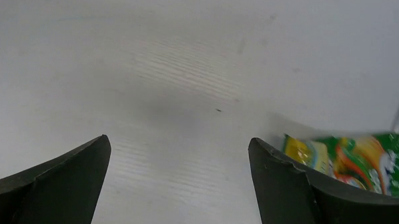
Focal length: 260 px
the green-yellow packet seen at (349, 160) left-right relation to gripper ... Right.
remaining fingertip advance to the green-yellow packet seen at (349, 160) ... 5.4 cm.
